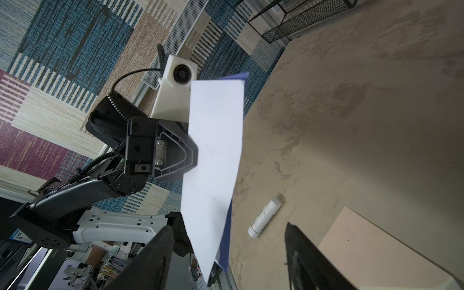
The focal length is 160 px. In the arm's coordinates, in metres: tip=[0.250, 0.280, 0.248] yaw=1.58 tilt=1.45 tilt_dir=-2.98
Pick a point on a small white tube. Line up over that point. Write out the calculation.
Small white tube: pixel (274, 203)
Where the gripper would land: below the image
Error right in the image ≈ -0.102 m
Error up in the image ≈ 0.155 m
Image right, in the arm's axes = (cos(yaw), sin(yaw)) = (cos(1.58), sin(1.58)) = (-0.009, 1.000)
Image up, in the arm's axes = (-sin(yaw), cos(yaw)) = (-1.000, -0.009)
Move = error right · image right + error up · image up = -0.102 · (-0.009, 1.000) + 0.155 · (-1.000, -0.009) = (-0.154, -0.103) m
New position = tip + move = (0.250, 0.280) + (-0.154, -0.103) = (0.096, 0.177) m
Length of the move = √((-0.154)² + (-0.103)²) = 0.185 m
Lined up before moving (within 0.02 m)? 0.185 ≥ 0.02, so no
